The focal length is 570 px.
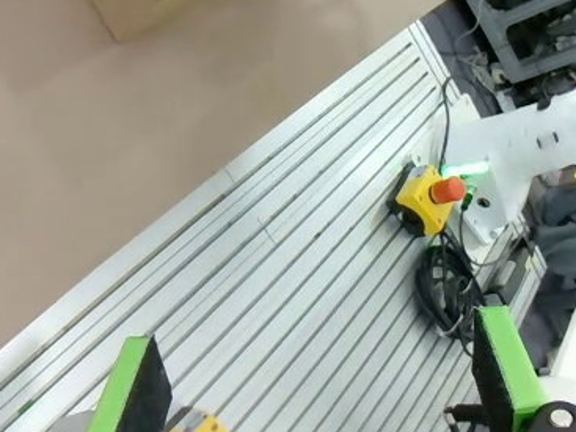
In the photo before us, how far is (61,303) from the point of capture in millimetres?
536

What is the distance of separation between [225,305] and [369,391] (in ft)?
0.876

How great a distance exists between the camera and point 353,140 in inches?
32.36

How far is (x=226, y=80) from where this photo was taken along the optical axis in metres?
0.524

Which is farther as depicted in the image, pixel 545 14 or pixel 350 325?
pixel 545 14

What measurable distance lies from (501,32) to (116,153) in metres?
2.520

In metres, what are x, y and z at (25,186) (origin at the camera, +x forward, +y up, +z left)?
(0.393, 0.020, 0.195)

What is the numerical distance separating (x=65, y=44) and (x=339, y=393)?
54.9cm

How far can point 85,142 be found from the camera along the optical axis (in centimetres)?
42.9

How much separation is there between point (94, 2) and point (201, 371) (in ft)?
1.307

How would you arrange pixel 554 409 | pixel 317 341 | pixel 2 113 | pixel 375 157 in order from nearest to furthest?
pixel 554 409 → pixel 2 113 → pixel 317 341 → pixel 375 157

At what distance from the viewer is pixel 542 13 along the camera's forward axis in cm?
239.8

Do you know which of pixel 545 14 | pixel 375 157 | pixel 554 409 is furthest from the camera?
pixel 545 14

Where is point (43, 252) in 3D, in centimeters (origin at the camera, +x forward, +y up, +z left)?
(39.6, -2.9, 18.1)

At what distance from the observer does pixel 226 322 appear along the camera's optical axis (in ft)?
2.126

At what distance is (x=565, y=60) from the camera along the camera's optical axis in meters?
2.351

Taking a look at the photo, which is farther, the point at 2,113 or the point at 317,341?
the point at 317,341

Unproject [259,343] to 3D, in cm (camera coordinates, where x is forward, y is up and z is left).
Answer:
(67.1, -15.2, 3.4)

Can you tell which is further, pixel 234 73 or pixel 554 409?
pixel 234 73

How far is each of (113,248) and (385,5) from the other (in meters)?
0.480

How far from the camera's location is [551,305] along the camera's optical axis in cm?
254.5

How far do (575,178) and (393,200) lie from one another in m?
1.967

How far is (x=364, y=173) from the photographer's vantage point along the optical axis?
82.9 cm
